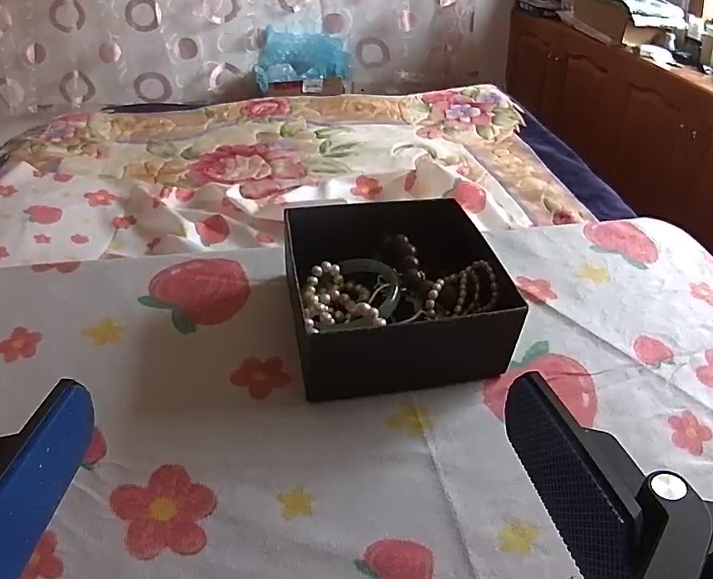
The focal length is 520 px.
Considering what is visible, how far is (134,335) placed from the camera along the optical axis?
1.066 feet

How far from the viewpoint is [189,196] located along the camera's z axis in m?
0.97

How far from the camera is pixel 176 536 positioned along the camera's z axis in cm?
22.1

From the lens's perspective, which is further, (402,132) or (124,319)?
(402,132)

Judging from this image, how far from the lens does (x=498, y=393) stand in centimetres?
30.5

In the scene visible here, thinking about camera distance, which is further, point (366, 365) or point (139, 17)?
point (139, 17)

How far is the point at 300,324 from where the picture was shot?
11.66 inches

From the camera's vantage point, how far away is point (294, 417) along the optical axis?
0.28 metres

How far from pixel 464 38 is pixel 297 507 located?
2209mm

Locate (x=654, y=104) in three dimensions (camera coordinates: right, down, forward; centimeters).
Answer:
(99.2, -56.7, 139.8)

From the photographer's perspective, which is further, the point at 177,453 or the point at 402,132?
the point at 402,132

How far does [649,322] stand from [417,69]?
1.95 meters

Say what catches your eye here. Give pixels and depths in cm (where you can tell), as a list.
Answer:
- flowered quilt (285, 153): 118.8 cm
- white pearl string (340, 299)
- strawberry-print cloth (267, 503): 24.2 cm
- green bangle (381, 274)
- open black box (405, 336): 27.2 cm

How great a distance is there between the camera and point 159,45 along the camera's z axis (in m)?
1.78

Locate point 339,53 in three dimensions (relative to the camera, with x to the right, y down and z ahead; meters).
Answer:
(-0.054, -0.925, 1.875)

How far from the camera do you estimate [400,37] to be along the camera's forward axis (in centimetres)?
198.6

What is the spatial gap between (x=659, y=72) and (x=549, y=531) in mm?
1622

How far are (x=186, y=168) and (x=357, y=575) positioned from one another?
107.0cm
